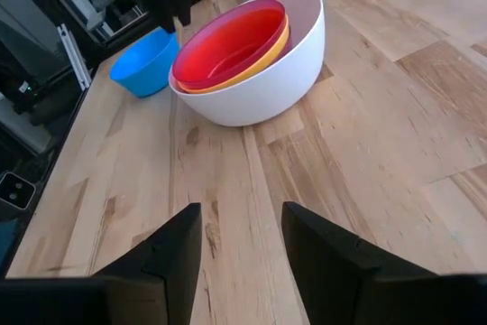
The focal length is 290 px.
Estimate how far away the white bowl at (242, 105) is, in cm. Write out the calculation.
Real size ≈ 12.5 cm
Edges: (193, 109), (324, 39)
Size in the image = √((324 − 193)² + (109 − 39)²) = 149 px
Distance from the camera = focal length × real size / size in the image = 290 × 12.5 / 149 = 24.3 cm
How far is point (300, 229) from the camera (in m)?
0.086
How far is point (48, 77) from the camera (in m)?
0.772
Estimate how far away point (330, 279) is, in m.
0.070
